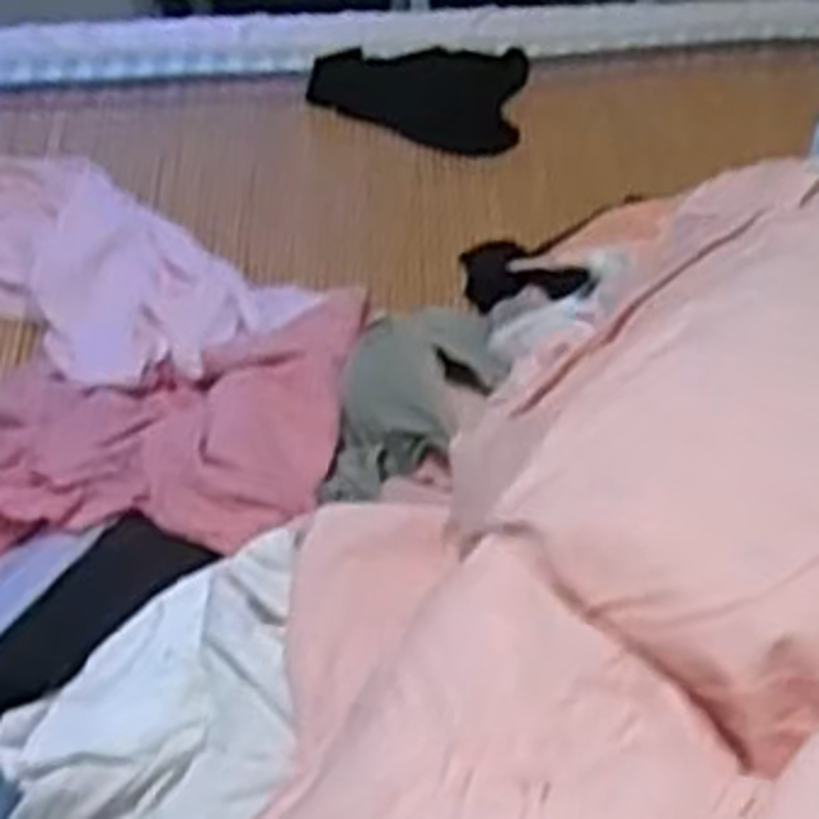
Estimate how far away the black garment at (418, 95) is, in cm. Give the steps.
Edges: (306, 82), (524, 87)
Real span: about 24.9 cm
Span in the image = sqrt((524 - 306)^2 + (87 - 82)^2) = 218 px
Focal length: about 1460 px
Depth = focal length * real span / span in the image = 1460 * 24.9 / 218 = 166.8 cm
